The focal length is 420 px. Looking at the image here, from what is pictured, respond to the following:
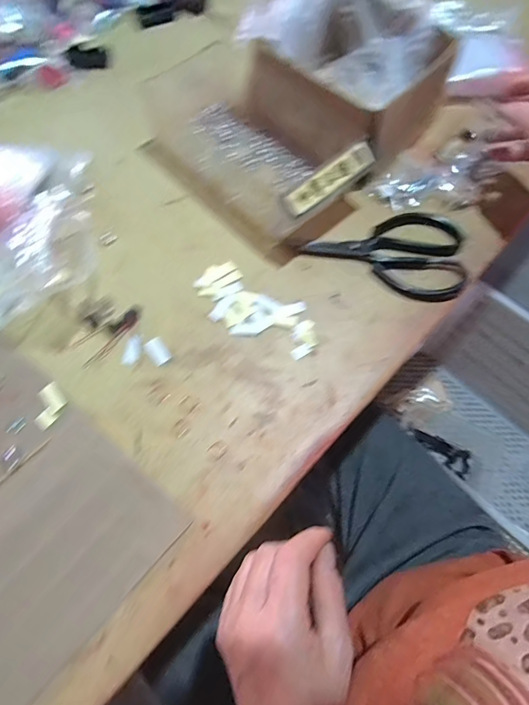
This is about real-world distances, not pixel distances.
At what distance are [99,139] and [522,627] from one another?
0.631 metres

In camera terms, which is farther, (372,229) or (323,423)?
(372,229)

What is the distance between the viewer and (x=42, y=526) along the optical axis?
31.5 centimetres

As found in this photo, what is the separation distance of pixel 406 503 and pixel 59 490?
0.389 metres

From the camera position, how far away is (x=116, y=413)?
361 millimetres

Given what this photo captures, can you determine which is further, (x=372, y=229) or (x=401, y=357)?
(x=372, y=229)

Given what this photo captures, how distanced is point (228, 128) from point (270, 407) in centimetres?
36.1

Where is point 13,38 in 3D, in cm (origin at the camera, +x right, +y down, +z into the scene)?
(-33.1, -40.9, 56.7)

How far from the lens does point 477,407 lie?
1167mm

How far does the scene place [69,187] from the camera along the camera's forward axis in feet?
1.567

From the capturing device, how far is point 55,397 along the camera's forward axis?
14.45 inches

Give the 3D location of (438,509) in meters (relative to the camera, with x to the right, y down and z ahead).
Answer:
(0.211, 0.192, 0.504)

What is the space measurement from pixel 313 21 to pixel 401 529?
1.924 ft

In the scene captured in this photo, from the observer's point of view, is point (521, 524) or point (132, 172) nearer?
point (132, 172)

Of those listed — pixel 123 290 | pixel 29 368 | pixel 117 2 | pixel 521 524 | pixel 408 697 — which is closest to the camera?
pixel 408 697

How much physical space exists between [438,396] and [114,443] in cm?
97.5

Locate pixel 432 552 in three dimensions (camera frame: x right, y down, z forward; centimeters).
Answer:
(19.3, 23.2, 47.3)

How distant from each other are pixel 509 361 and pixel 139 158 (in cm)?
97.0

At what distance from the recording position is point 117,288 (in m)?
0.420

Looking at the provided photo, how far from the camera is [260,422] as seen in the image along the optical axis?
14.31 inches

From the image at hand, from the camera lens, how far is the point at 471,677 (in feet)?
0.847

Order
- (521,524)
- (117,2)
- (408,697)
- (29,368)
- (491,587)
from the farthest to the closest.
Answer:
(521,524) → (117,2) → (29,368) → (491,587) → (408,697)

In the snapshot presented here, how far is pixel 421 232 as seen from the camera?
467 millimetres
